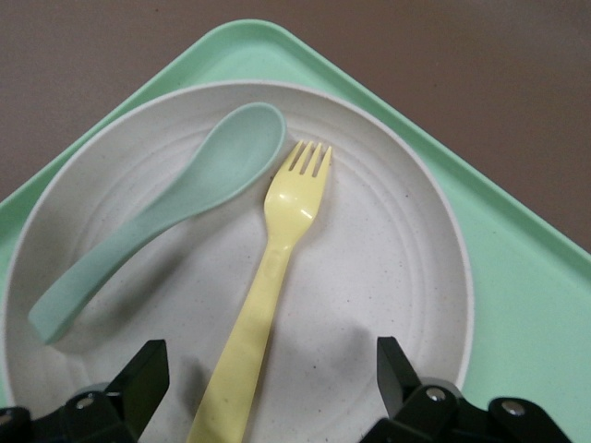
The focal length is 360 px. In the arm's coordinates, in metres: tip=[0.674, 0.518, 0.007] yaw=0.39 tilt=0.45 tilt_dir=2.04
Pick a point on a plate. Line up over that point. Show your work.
Plate: pixel (380, 268)
Where the gripper would land: (274, 352)
Offset right in the picture ≈ 0.051 m
Offset up in the picture ≈ 0.037 m
Picture right, in the arm's axes = (cos(yaw), sin(yaw)) = (cos(0.39), sin(0.39)) = (0.925, 0.380)
Picture up, in the arm's axes = (-sin(yaw), cos(yaw)) = (-0.380, 0.925)
Move = offset right * picture right + offset up * picture up = 0.051 * (0.925, 0.380) + 0.037 * (-0.380, 0.925) = (0.033, 0.054) m
Target = tip + move = (0.674, 0.518) + (0.033, 0.054) = (0.707, 0.572) m
Length of the move = sqrt(0.033^2 + 0.054^2) = 0.063 m
Lined up before moving (within 0.02 m)? 0.063 >= 0.02, so no
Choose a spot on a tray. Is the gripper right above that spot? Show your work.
Tray: pixel (530, 272)
Where the gripper would land: (274, 352)
Offset right in the picture ≈ 0.124 m
Offset up in the picture ≈ 0.034 m
Picture right, in the arm's axes = (cos(yaw), sin(yaw)) = (cos(0.39), sin(0.39)) = (0.925, 0.380)
Picture up, in the arm's axes = (-sin(yaw), cos(yaw)) = (-0.380, 0.925)
Move = offset right * picture right + offset up * picture up = 0.124 * (0.925, 0.380) + 0.034 * (-0.380, 0.925) = (0.102, 0.079) m
Target = tip + move = (0.674, 0.518) + (0.102, 0.079) = (0.776, 0.597) m
Length of the move = sqrt(0.102^2 + 0.079^2) = 0.129 m
Lined up (within 0.02 m)? 0.129 >= 0.02, so no
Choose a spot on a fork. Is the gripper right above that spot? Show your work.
Fork: pixel (296, 189)
Where the gripper would land: (274, 352)
Offset right in the picture ≈ 0.013 m
Offset up in the picture ≈ 0.073 m
Picture right, in the arm's axes = (cos(yaw), sin(yaw)) = (cos(0.39), sin(0.39)) = (0.925, 0.380)
Picture up, in the arm's axes = (-sin(yaw), cos(yaw)) = (-0.380, 0.925)
Move = offset right * picture right + offset up * picture up = 0.013 * (0.925, 0.380) + 0.073 * (-0.380, 0.925) = (-0.016, 0.072) m
Target = tip + move = (0.674, 0.518) + (-0.016, 0.072) = (0.658, 0.590) m
Length of the move = sqrt((-0.016)^2 + 0.072^2) = 0.074 m
Lined up (within 0.02 m)? 0.074 >= 0.02, so no
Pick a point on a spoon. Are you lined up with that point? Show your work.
Spoon: pixel (241, 148)
Where the gripper would land: (274, 352)
Offset right in the picture ≈ -0.015 m
Offset up in the picture ≈ 0.096 m
Picture right, in the arm's axes = (cos(yaw), sin(yaw)) = (cos(0.39), sin(0.39)) = (0.925, 0.380)
Picture up, in the arm's axes = (-sin(yaw), cos(yaw)) = (-0.380, 0.925)
Move = offset right * picture right + offset up * picture up = -0.015 * (0.925, 0.380) + 0.096 * (-0.380, 0.925) = (-0.050, 0.083) m
Target = tip + move = (0.674, 0.518) + (-0.050, 0.083) = (0.624, 0.601) m
Length of the move = sqrt((-0.050)^2 + 0.083^2) = 0.097 m
Lined up (within 0.02 m)? 0.097 >= 0.02, so no
